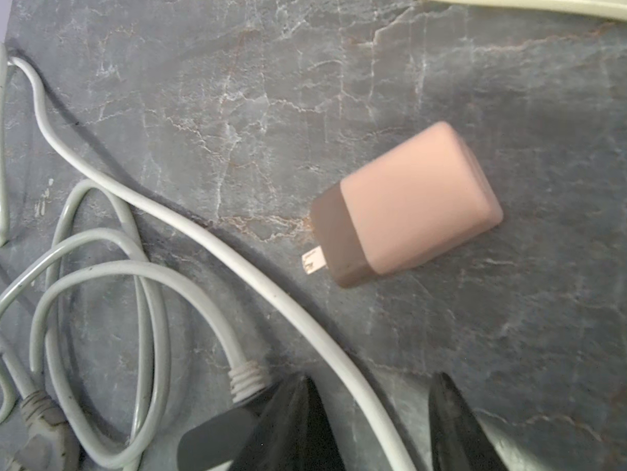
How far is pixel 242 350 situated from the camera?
17.6 centimetres

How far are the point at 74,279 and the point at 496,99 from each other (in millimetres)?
240

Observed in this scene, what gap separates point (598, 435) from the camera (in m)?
0.092

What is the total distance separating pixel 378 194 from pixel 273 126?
0.093 meters

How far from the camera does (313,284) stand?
0.151 m

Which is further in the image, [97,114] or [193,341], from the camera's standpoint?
[97,114]

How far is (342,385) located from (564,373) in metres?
0.078

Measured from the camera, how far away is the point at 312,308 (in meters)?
0.151

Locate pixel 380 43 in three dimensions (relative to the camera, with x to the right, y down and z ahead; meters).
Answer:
(0.027, -0.072, 0.130)

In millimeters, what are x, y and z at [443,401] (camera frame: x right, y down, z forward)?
(32, 37, 84)

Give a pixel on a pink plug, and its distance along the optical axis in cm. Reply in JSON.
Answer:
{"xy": [407, 205], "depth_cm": 8.3}

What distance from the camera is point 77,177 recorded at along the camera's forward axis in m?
0.279

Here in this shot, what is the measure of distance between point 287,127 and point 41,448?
0.232m

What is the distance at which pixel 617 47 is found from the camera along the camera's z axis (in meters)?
0.084

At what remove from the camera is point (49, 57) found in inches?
12.46

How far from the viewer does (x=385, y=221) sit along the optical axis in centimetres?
8.6

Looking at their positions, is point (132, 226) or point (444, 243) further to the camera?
point (132, 226)

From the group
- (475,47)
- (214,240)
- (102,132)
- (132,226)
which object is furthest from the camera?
(102,132)
